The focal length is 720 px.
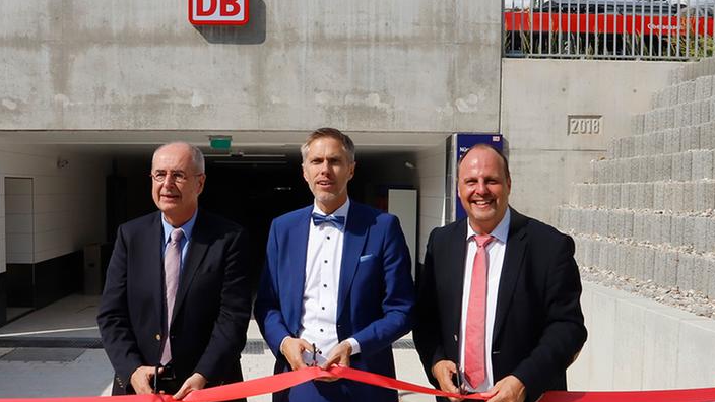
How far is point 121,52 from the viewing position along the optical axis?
916 centimetres

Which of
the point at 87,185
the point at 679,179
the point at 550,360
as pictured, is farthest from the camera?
the point at 87,185

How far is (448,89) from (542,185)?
1860 millimetres

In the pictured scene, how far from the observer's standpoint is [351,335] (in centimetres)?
281

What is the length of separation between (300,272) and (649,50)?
920 cm

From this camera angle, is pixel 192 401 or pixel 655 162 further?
pixel 655 162

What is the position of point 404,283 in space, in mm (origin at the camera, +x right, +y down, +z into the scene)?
(176, 328, 2919)

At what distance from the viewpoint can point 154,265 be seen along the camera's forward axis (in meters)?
2.78

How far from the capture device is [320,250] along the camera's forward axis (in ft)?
9.43

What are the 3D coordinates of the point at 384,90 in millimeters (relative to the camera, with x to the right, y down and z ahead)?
(322, -1459, 9700)

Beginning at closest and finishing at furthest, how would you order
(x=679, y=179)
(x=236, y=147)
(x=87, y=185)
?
(x=679, y=179)
(x=236, y=147)
(x=87, y=185)

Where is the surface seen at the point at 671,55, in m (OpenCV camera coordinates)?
(4.27, -2.01, 10.66)

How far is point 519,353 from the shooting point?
2.62 meters

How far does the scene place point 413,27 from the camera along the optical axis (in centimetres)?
974

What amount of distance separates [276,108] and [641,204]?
450 centimetres

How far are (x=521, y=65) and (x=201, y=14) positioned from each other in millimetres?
4313

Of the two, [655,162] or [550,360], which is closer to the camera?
[550,360]

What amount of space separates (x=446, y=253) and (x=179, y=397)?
1125 mm

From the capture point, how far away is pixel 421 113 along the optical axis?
9.81 metres

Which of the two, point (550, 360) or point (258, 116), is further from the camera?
point (258, 116)

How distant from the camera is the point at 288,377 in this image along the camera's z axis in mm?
2686

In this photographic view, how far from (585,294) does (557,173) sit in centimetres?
320

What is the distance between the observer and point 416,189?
12465 mm
